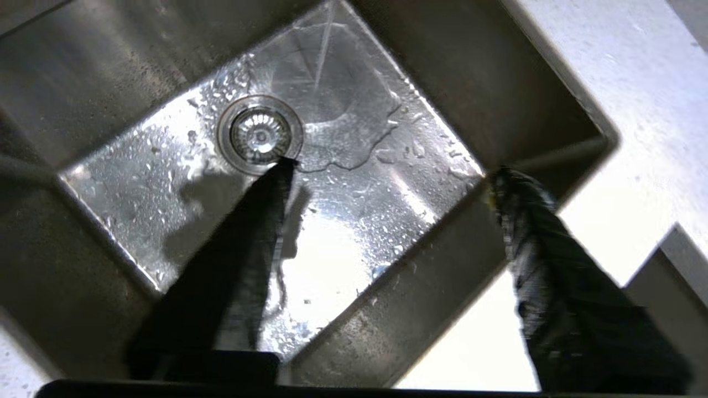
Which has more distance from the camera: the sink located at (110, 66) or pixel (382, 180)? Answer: pixel (382, 180)
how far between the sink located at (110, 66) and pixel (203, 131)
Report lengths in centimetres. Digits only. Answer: 15.9
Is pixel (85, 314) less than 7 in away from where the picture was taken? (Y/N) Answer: N
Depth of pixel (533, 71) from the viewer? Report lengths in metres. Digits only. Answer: 0.390
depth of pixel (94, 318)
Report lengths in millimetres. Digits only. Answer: 349
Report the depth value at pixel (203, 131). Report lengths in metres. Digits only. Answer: 0.495
